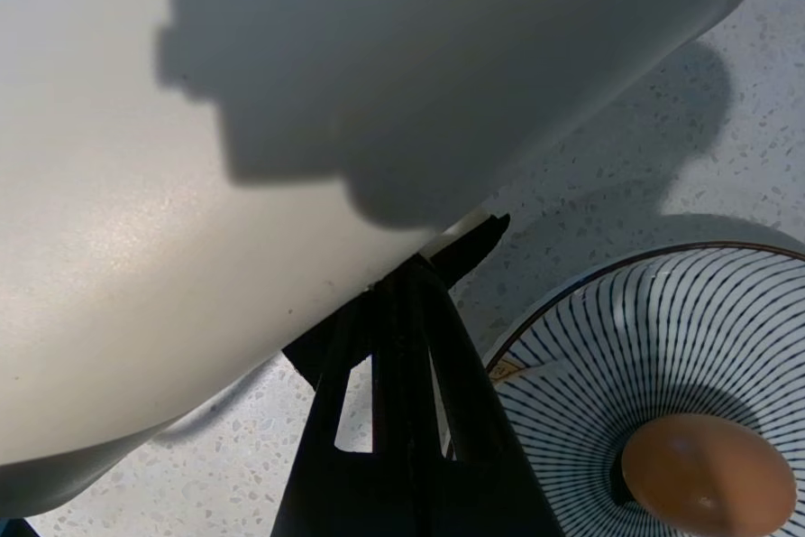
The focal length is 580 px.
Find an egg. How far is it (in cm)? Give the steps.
Position in the image: (708, 475)
Endpoints: (690, 533), (728, 421)
Span in pixels = sqrt((728 - 690)**2 + (533 - 421)**2) = 118 px
Actual span ~ 4.0 cm
Depth = focal length * actual span / span in pixels = 580 * 4.0 / 118 = 19.7 cm
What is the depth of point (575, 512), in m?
0.23
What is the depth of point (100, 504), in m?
0.24
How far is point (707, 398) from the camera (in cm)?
22.0
